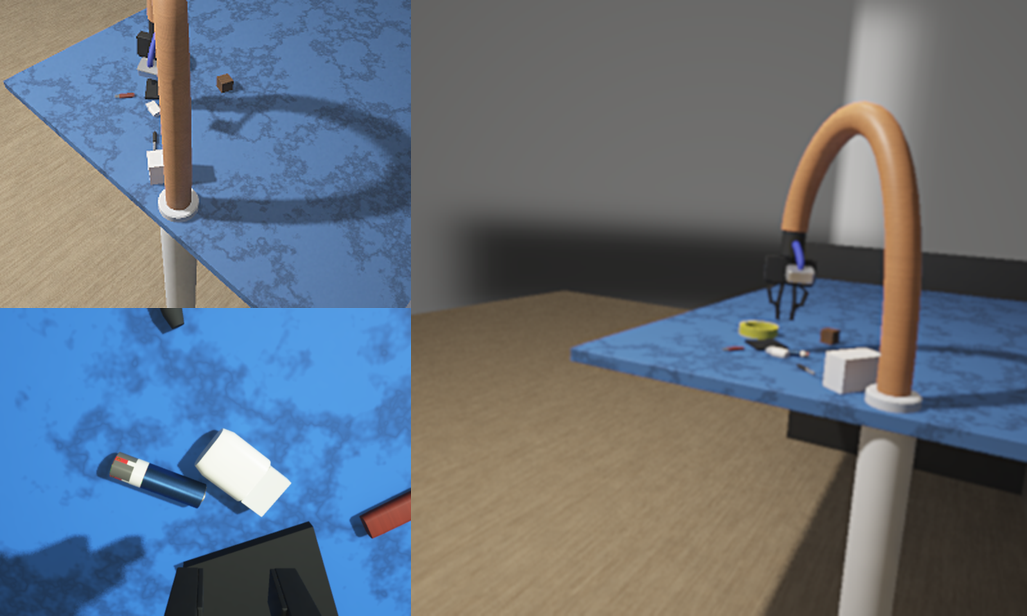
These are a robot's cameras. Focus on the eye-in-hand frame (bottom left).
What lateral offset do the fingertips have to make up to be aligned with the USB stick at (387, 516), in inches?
Right: 4 in.
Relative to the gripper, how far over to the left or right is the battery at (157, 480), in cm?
Left: 4 cm.
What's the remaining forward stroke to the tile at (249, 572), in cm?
7 cm.
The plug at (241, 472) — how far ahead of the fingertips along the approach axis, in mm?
63 mm.
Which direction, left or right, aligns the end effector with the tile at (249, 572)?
Right.
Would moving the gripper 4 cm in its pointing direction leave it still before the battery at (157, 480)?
Yes.
